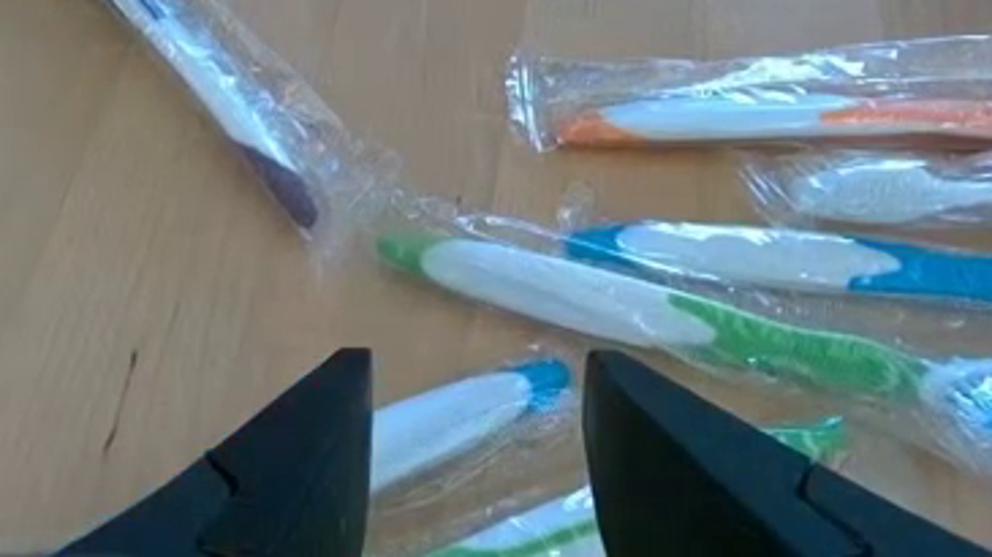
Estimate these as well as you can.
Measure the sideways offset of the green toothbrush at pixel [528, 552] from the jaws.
14 millimeters to the right to line up with the green toothbrush at pixel [528, 552].
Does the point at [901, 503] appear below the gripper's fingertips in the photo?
Yes.
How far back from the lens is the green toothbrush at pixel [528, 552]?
About 156 millimeters.
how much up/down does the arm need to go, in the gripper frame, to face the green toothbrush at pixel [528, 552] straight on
Around 51 millimeters down, I think.
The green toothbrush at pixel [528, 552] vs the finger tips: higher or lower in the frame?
The green toothbrush at pixel [528, 552] is lower in the frame.
